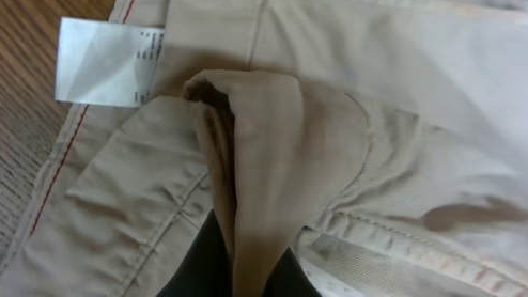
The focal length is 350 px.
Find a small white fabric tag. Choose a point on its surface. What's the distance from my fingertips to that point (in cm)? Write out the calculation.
Where the fingertips would meet: pixel (239, 228), depth ≈ 9.5 cm
Small white fabric tag: pixel (109, 51), depth ≈ 15.3 cm
Forward = object depth - fingertip depth = 15.3 - 9.5 = 5.8 cm
Right of the fingertips ≈ -5.8 cm
Down from the fingertips ≈ -5.8 cm
Straight-line distance = sqrt(forward^2 + right^2 + down^2) = sqrt(5.8^2 + (-5.8)^2 + (-5.8)^2) = 10.0 cm
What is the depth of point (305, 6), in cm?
17.2
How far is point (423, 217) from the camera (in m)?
0.200
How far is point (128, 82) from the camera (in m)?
0.156
